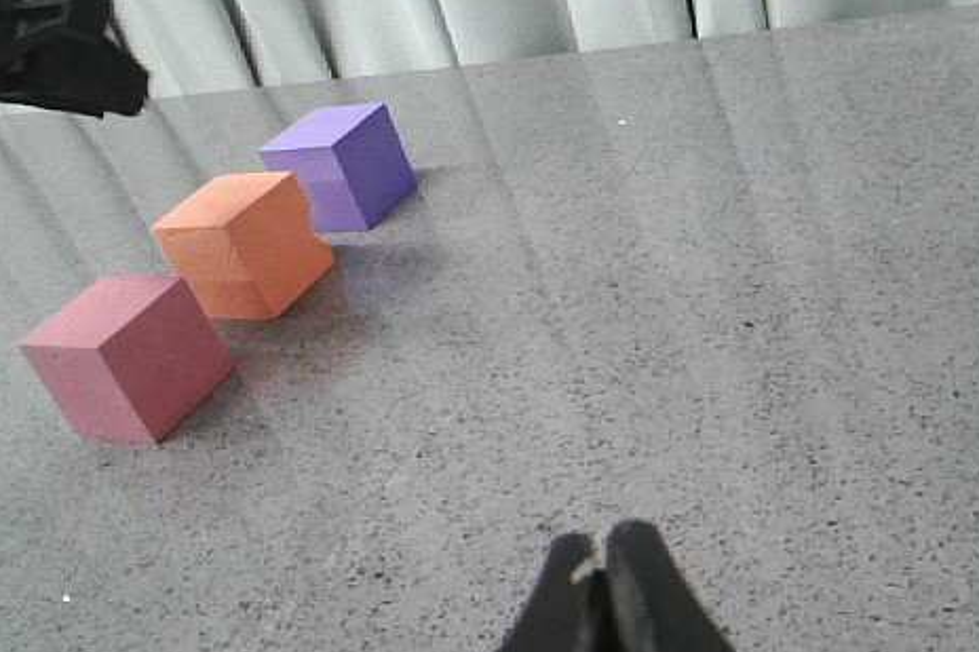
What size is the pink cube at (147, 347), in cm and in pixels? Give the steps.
Physical size ≈ 8.0 cm
Edge pixels: (62, 406), (201, 311)
Size in pixels = √((201 - 62)² + (406 - 311)²) = 168 px
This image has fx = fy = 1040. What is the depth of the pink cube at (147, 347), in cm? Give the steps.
Depth = focal length · physical size / size in pixels = 1040 · 8.0 / 168 = 49.5 cm
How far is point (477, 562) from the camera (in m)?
0.376
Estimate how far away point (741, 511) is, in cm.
36.2
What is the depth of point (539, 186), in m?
0.628
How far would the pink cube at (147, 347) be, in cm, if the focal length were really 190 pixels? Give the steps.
Depth = focal length · physical size / size in pixels = 190 · 8.0 / 168 = 9.0 cm
